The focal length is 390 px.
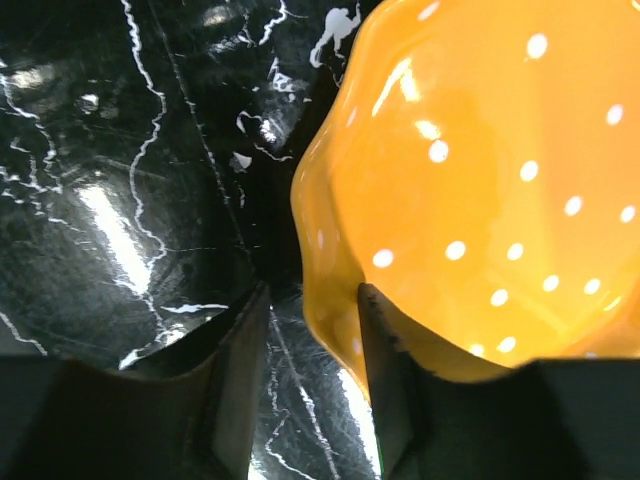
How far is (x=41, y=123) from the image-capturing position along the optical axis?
0.118 metres

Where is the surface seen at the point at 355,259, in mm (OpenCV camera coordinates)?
(13, 6, 147)

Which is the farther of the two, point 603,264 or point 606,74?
point 603,264

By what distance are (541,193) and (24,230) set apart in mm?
190

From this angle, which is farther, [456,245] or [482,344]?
[482,344]

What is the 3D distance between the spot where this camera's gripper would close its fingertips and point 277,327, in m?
0.025

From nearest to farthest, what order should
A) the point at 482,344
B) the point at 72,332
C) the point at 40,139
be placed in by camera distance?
the point at 40,139 → the point at 72,332 → the point at 482,344

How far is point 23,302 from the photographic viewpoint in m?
0.133

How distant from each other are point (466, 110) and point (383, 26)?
46 millimetres

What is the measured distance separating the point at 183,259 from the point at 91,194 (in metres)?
0.037

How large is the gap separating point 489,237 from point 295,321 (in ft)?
0.284

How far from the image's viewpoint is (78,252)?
0.132m

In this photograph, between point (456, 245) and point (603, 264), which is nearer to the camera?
point (456, 245)

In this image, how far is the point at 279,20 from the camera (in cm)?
12.4

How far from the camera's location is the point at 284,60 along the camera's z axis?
0.422 feet

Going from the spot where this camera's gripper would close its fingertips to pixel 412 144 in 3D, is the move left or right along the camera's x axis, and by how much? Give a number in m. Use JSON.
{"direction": "right", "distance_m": 0.034}

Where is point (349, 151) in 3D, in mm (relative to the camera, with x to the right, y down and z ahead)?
(9, -31, 132)

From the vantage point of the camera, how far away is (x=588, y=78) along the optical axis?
14.5 centimetres

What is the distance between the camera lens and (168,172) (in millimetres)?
131

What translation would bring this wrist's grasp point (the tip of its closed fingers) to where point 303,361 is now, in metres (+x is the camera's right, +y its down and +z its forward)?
(-0.006, 0.032, 0.019)

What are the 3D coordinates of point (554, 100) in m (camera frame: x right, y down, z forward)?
(0.088, -0.054, 0.145)

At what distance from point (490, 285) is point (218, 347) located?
0.411 ft

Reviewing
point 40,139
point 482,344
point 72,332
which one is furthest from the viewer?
point 482,344

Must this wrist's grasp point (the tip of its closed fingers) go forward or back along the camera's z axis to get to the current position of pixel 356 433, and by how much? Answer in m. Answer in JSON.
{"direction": "forward", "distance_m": 0.041}

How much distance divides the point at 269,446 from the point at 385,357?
116 mm

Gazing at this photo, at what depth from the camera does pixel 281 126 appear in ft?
0.443

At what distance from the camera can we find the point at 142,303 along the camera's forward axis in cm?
14.3
